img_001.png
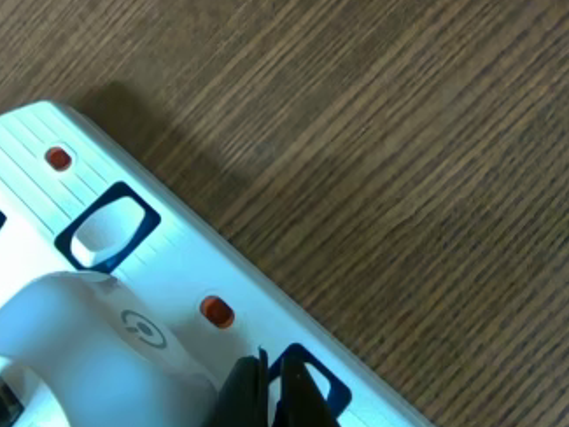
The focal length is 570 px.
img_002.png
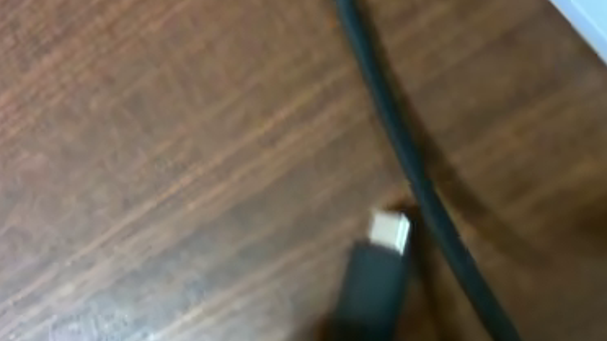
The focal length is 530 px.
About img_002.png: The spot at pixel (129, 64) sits 4.9 inches from the camera.
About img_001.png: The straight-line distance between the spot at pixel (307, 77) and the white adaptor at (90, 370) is 3.4 inches.
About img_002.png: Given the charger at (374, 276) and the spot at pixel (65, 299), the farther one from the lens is the spot at pixel (65, 299).
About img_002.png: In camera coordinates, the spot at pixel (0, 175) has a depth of 5.3 inches.
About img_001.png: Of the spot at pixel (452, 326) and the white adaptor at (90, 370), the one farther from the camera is the spot at pixel (452, 326).
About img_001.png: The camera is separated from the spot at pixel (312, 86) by 5.5 inches.
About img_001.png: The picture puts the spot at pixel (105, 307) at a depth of 3.7 inches.
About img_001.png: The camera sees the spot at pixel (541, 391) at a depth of 4.7 inches.
